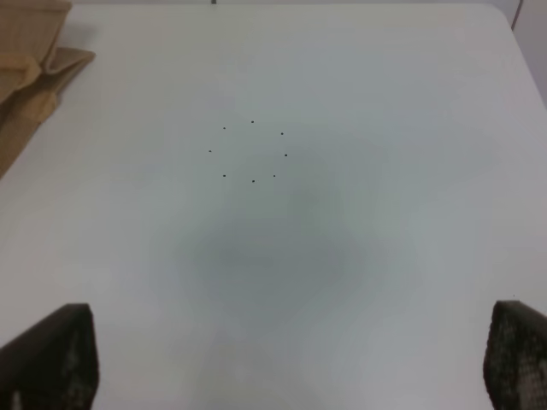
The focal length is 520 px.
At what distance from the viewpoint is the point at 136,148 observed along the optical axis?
20.41 inches

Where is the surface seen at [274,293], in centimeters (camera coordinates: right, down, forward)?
(0.0, 7.0, 41.5)

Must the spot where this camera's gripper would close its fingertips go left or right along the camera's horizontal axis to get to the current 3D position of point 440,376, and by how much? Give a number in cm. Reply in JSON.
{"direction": "right", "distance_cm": 11.5}

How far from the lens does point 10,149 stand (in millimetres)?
513

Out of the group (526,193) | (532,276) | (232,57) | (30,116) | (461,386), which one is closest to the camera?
(461,386)

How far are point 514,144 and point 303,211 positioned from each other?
0.231 metres

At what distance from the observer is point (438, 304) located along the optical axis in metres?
0.410

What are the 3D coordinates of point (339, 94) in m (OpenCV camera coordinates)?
(0.071, -0.123, 0.575)

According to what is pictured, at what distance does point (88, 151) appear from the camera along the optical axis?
0.514 metres

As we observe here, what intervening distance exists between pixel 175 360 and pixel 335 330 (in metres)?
0.120

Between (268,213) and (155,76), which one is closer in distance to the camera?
(268,213)

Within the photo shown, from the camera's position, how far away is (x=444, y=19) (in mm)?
675

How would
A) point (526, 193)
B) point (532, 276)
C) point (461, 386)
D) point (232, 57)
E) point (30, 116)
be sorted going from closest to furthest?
point (461, 386), point (532, 276), point (526, 193), point (30, 116), point (232, 57)

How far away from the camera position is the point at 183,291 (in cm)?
41.5

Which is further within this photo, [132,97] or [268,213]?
[132,97]

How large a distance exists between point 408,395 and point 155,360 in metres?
0.182

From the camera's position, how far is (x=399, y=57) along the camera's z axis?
620 millimetres

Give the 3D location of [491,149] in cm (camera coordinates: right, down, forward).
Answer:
(21.5, -5.6, 52.2)

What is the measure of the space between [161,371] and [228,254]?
0.355ft

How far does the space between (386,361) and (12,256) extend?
31.1 cm

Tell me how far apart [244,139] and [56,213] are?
7.45 inches

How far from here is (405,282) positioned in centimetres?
42.3

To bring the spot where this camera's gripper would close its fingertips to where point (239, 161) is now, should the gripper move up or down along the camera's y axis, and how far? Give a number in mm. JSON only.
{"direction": "up", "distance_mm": 73}

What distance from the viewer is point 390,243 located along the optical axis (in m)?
0.447

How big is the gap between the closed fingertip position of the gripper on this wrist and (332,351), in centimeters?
27.8

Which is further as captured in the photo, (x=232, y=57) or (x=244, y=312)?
(x=232, y=57)

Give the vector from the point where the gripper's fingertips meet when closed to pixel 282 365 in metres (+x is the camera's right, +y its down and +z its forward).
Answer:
(0.003, 0.085, 0.257)
